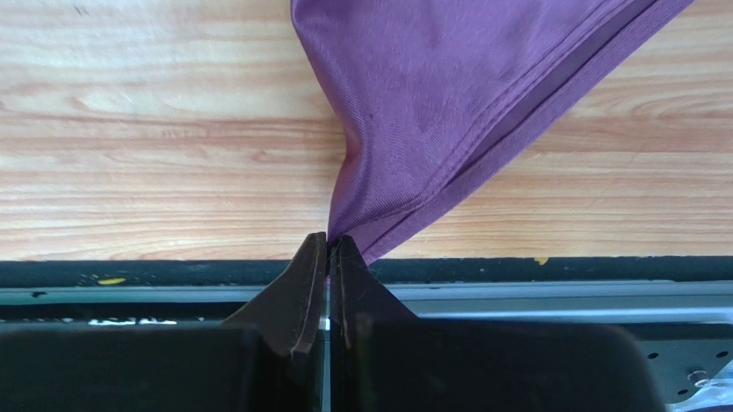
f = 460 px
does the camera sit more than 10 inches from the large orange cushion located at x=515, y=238 I don't see the large orange cushion anywhere in the frame.
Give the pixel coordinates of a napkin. x=477, y=65
